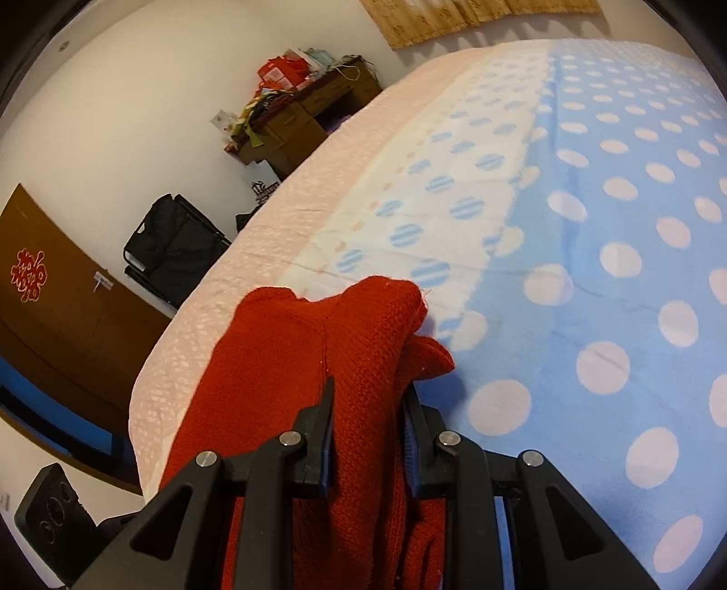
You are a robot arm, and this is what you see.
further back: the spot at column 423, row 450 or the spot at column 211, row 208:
The spot at column 211, row 208
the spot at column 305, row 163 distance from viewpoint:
55.6cm
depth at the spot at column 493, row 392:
12.1cm
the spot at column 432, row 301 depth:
17.5cm
